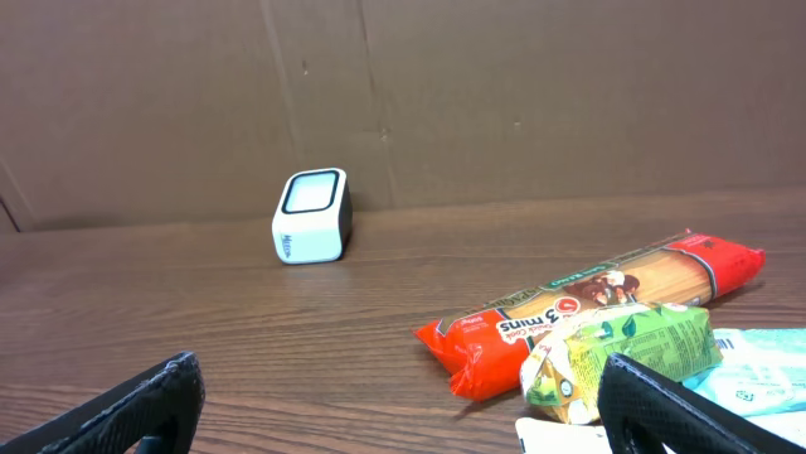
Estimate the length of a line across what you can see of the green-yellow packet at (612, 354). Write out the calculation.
True size ≈ 14.3 cm
Edge pixels: (524, 396), (707, 311)
Apparent size = √((707 - 524)² + (396 - 311)²) = 202 px
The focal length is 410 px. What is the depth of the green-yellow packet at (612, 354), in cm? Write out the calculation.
Depth = focal length × true size / apparent size = 410 × 14.3 / 202 = 29.0 cm
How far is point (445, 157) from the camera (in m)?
0.615
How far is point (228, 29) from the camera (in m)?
0.599
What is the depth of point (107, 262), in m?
0.640
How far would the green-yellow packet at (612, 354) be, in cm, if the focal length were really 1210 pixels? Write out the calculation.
Depth = focal length × true size / apparent size = 1210 × 14.3 / 202 = 85.7 cm
